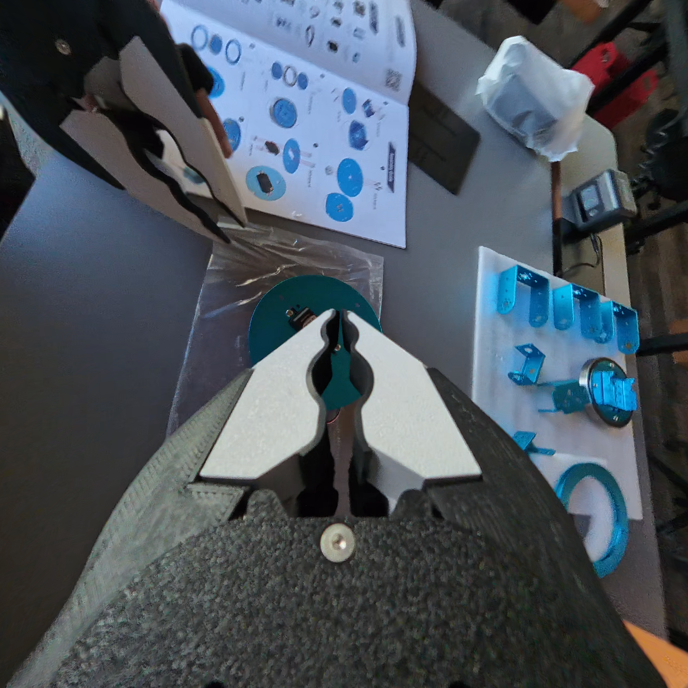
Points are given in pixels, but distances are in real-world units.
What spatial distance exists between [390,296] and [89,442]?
0.290 meters

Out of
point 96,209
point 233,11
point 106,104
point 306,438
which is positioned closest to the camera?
point 306,438

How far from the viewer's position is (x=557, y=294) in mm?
405

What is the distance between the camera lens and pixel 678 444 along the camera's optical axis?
1.626 meters

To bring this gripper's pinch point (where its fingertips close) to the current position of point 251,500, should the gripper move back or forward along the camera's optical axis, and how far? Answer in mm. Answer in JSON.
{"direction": "back", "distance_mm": 93}

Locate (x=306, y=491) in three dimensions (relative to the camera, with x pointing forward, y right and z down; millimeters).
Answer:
(251, -33, 128)

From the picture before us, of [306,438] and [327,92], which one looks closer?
[306,438]

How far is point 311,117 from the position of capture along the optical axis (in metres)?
0.331

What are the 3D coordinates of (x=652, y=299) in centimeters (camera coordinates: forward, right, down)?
(192.7, 206.1, -29.8)

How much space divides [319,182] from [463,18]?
241.0 centimetres

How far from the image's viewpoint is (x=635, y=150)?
2.220 metres

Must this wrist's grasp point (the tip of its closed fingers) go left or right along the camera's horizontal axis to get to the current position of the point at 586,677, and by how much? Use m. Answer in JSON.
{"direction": "right", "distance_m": 0.032}

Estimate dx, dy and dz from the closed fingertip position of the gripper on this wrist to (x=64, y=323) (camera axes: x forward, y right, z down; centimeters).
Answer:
(6.6, -21.0, 0.0)

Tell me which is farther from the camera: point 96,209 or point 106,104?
point 96,209

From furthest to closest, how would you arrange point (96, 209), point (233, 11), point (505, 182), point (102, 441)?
point (505, 182)
point (233, 11)
point (96, 209)
point (102, 441)

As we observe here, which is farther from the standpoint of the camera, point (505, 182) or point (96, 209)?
point (505, 182)

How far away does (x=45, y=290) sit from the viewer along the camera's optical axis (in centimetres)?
21.8

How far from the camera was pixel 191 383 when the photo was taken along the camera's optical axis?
0.239 meters

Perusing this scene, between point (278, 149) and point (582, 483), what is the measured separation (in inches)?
20.43

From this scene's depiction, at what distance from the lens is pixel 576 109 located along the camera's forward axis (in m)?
0.424

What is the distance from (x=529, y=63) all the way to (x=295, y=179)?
397mm

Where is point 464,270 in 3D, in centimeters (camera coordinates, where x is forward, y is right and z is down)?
(36.9, 15.5, -9.4)

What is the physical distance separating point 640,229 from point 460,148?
60.78 inches

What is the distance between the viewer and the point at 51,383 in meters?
0.208

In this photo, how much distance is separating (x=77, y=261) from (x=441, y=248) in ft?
1.195

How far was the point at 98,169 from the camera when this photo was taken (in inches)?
6.95

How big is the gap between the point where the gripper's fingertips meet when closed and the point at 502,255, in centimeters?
34.0
